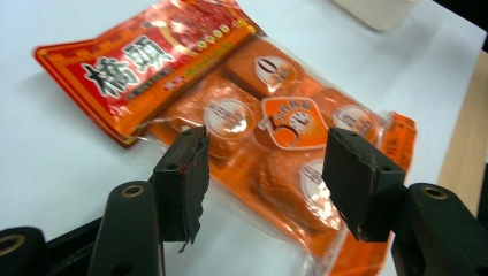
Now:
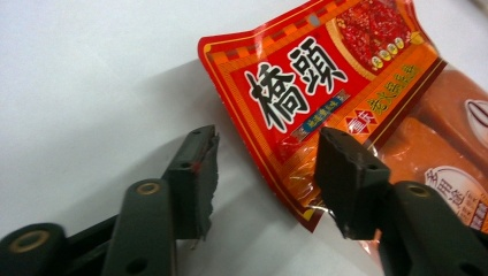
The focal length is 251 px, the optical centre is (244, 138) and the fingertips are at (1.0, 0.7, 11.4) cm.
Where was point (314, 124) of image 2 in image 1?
[142, 90]
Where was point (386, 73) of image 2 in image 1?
[207, 50]
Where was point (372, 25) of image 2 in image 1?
[199, 20]
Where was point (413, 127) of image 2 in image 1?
[212, 80]
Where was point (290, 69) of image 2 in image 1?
[124, 58]
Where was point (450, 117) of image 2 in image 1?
[242, 70]
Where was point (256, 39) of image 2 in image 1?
[96, 44]
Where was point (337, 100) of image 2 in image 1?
[163, 73]
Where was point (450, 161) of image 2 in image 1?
[231, 95]
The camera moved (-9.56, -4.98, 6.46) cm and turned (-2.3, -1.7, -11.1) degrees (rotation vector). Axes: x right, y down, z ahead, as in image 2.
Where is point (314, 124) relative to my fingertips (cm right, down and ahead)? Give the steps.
In image 1: (142, 90)
Lens distortion: small
Without the rotation = (142, 90) rotated by (2.3, 1.7, 11.1) degrees = (162, 62)
Parallax in x = 162 - 314 = -152 px
Pixels from centre = 162 - 244 = -82 px
Depth = (focal length * move right - pixels from centre * move ahead) / parallax = (251 * (-9.56) - (-82) * 6.46) / (-152) = (-2399.56 - (-529.72)) / (-152) = -1869.84 / (-152) = 12.3 cm
Right of the camera = (x - centre x) * depth / focal length = (314 - 244) * 12.3 / 251 = 3.4 cm
Down from the camera = (y - centre y) * depth / focal length = (124 - 138) * 12.3 / 251 = -0.7 cm
From the fingertips = (right, down, depth) - fingertips = (3.4, -0.7, 12.3) - (1.0, 0.7, 11.4) = (2.4, -1.4, 0.9) cm
Is that point where the fingertips would close? maybe
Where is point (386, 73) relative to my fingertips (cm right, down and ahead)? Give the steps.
In image 1: (207, 50)
Lens distortion: small
Without the rotation = (207, 50) rotated by (2.3, 1.7, 11.1) degrees = (233, 34)
Parallax in x = 233 - 386 = -153 px
Pixels from centre = 233 - 244 = -11 px
Depth = (focal length * move right - pixels from centre * move ahead) / parallax = (251 * (-9.56) - (-11) * 6.46) / (-153) = (-2399.56 - (-71.06)) / (-153) = -2328.5 / (-153) = 15.2 cm
Right of the camera = (x - centre x) * depth / focal length = (386 - 244) * 15.2 / 251 = 8.6 cm
Down from the camera = (y - centre y) * depth / focal length = (73 - 138) * 15.2 / 251 = -3.9 cm
From the fingertips = (right, down, depth) - fingertips = (8.6, -3.9, 15.2) - (1.0, 0.7, 11.4) = (7.6, -4.6, 3.8) cm
Is that point where the fingertips would close? no
